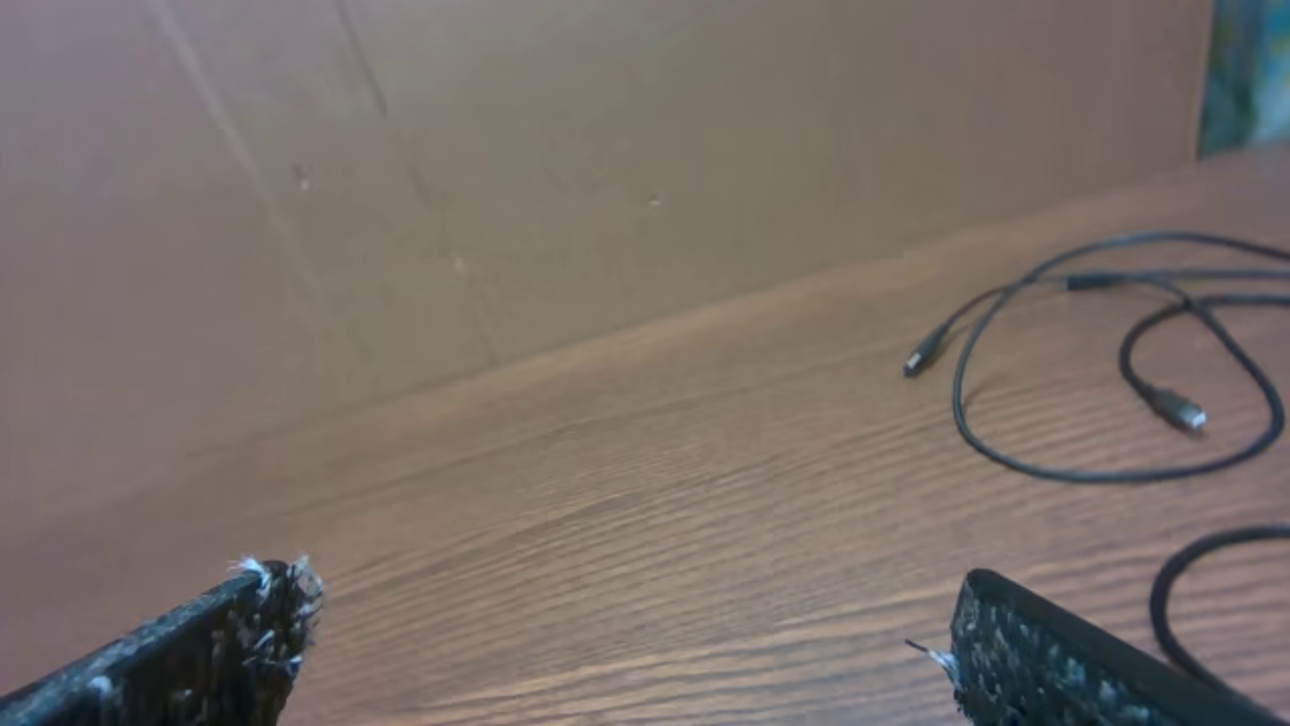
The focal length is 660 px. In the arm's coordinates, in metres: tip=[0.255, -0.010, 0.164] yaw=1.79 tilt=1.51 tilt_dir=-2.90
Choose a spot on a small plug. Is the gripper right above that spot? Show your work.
Small plug: at (1176, 410)
Spot straight below the gripper: below the image
Offset right in the image ≈ 0.225 m
Offset up in the image ≈ 0.204 m
Image right, in the arm's axes = (cos(yaw), sin(yaw)) = (cos(1.79), sin(1.79)) = (-0.217, 0.976)
Image up, in the arm's axes = (-sin(yaw), cos(yaw)) = (-0.976, -0.217)
Move = offset right × image right + offset up × image up = 0.225 × (-0.217, 0.976) + 0.204 × (-0.976, -0.217) = (-0.248, 0.175) m
Target = tip + move = (0.255, -0.010) + (-0.248, 0.175) = (0.007, 0.165) m
Length of the move = √((-0.248)² + 0.175²) = 0.304 m
Lined up (within 0.02 m)? 0.304 ≥ 0.02, so no
